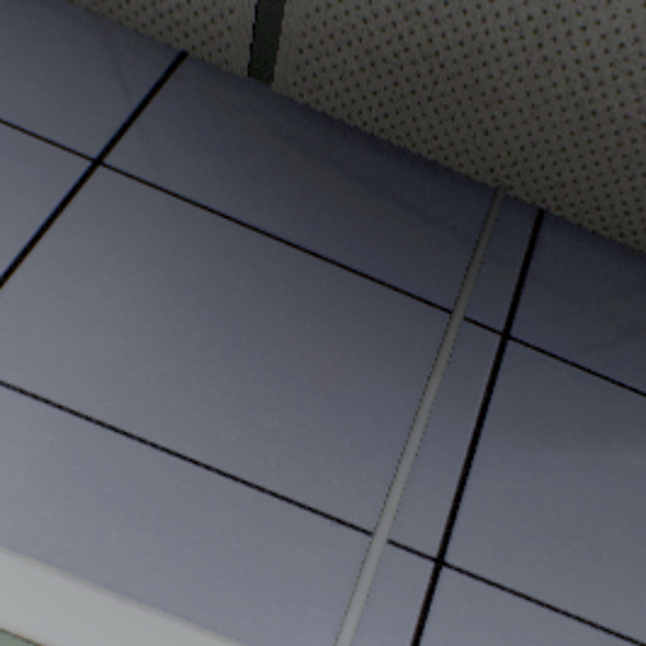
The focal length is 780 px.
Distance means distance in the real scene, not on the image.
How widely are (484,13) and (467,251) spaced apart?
411 millimetres

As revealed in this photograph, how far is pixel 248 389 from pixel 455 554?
16.7 inches

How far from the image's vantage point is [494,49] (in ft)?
4.94

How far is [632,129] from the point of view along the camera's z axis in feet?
4.94

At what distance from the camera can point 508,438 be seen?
1.32 meters

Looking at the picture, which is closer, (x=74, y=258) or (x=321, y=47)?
(x=74, y=258)

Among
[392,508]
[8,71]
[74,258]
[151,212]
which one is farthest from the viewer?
[8,71]

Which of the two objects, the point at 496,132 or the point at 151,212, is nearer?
the point at 151,212

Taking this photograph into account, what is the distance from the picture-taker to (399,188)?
5.39 feet

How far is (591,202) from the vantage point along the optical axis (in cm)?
164

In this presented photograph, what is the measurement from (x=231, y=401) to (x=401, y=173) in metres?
0.67

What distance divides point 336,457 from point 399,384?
19cm

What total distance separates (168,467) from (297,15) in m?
0.92

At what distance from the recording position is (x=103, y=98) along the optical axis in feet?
5.32

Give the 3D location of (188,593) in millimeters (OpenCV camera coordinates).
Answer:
(-188, 382, 1048)

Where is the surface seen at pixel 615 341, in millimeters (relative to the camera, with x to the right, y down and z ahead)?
(574, 44, 1507)

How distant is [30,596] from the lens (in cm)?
99

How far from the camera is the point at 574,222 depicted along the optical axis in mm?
1689

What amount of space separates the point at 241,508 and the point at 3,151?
0.80 meters

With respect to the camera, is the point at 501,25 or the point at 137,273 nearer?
the point at 137,273

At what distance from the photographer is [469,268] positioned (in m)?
1.52

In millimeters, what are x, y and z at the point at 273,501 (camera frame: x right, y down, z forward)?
(-74, 277, 1159)

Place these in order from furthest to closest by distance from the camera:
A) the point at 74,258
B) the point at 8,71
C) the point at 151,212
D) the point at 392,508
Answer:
the point at 8,71 > the point at 151,212 > the point at 74,258 > the point at 392,508
